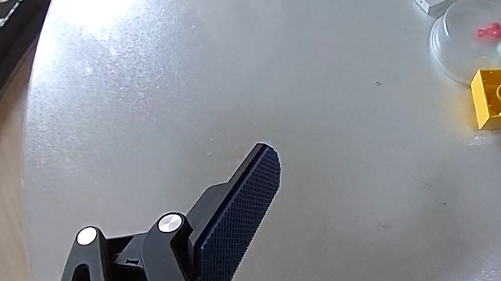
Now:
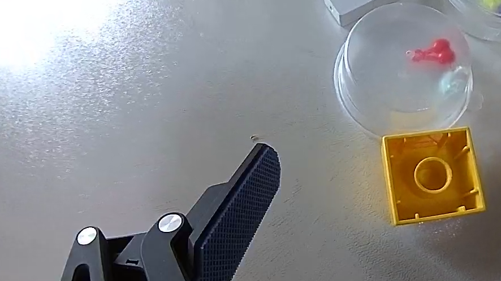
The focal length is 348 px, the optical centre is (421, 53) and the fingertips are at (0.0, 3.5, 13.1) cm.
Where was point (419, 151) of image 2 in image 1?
[499, 79]
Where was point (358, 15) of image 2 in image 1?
[443, 6]
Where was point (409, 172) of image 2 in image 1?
[494, 90]
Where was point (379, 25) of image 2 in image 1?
[456, 13]
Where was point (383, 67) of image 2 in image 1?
[460, 40]
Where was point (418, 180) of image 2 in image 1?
[499, 95]
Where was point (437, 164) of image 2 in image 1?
out of view
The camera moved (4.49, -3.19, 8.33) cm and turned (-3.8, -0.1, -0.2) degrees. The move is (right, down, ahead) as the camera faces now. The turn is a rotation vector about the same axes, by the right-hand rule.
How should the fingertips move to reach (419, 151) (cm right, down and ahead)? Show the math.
In image 1: (499, 79)
Lens distortion: small
Without the rotation = (499, 79) rotated by (3.8, 0.1, 0.2) degrees = (499, 56)
Parallax in y = 56 - 151 = -95 px
Pixels from centre = 56 - 53 = 3 px
Depth = (focal length × move down - pixels from centre × move ahead) / parallax = (348 × (-3.19) - 3 × 8.33) / (-95) = (-1110.12 - 24.99) / (-95) = -1135.11 / (-95) = 11.9 cm
Right of the camera = (x - centre x) × depth / focal length = (419 - 421) × 11.9 / 348 = -0.1 cm
Down from the camera = (y - centre y) × depth / focal length = (151 - 53) × 11.9 / 348 = 3.4 cm
From the fingertips = (right, down, depth) - fingertips = (-0.1, 3.4, 11.9) - (0.0, 3.5, 13.1) = (-0.1, -0.1, -1.2) cm
Between the fingers? yes
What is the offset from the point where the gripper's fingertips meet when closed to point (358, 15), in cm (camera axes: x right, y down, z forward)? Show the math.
In image 1: (443, 6)
Lens distortion: small
Without the rotation = (443, 6) rotated by (3.8, 0.1, 0.2) degrees = (444, -18)
Parallax in x = 444 - 358 = 86 px
Pixels from centre = 444 - 421 = 23 px
Depth = (focal length × move right - pixels from centre × move ahead) / parallax = (348 × 4.49 - 23 × 8.33) / 86 = (1562.52 - 191.59) / 86 = 1370.93 / 86 = 15.9 cm
Right of the camera = (x - centre x) × depth / focal length = (358 - 421) × 15.9 / 348 = -2.9 cm
Down from the camera = (y - centre y) × depth / focal length = (15 - 53) × 15.9 / 348 = -1.7 cm
From the fingertips = (right, down, depth) - fingertips = (-2.9, -1.7, 15.9) - (0.0, 3.5, 13.1) = (-2.9, -5.2, 2.8) cm
Between the fingers? no
